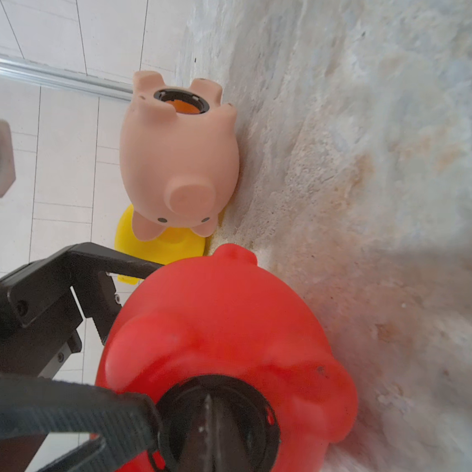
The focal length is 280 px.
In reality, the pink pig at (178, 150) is 3.6 inches wide.
